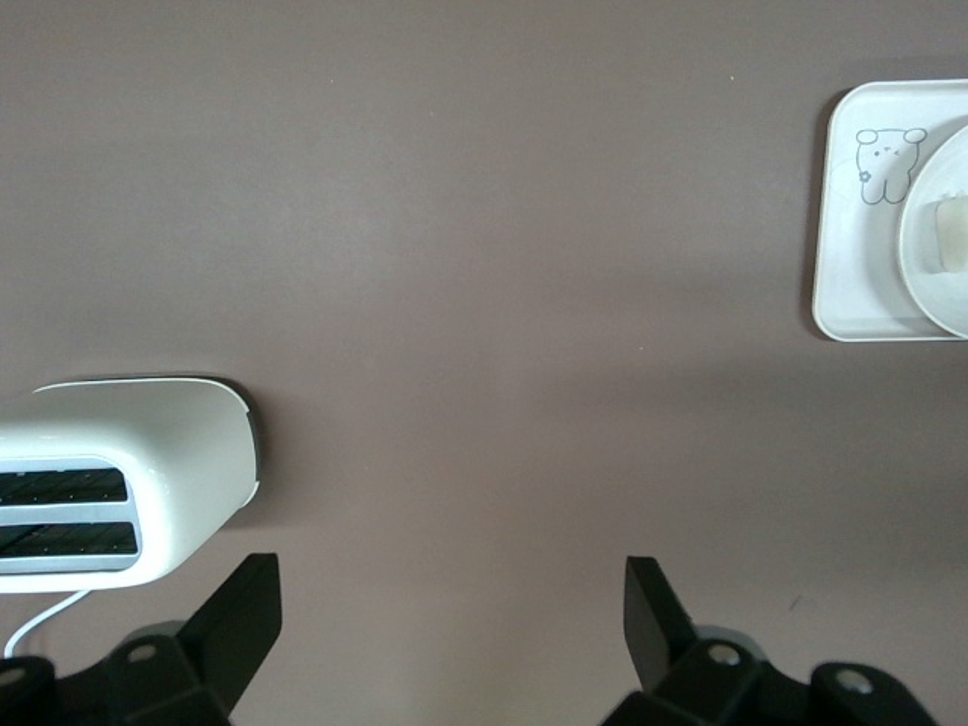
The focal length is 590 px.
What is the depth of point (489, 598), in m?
0.60
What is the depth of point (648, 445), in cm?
56.8
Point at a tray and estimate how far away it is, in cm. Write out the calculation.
Location: (856, 257)
Endpoints: (887, 340), (892, 81)
Apparent size = √((892 − 887)² + (340 − 81)²) = 259 px
Physical size ≈ 22.3 cm
Depth = focal length × physical size ÷ apparent size = 590 × 22.3 ÷ 259 = 50.8 cm
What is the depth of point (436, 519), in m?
0.59
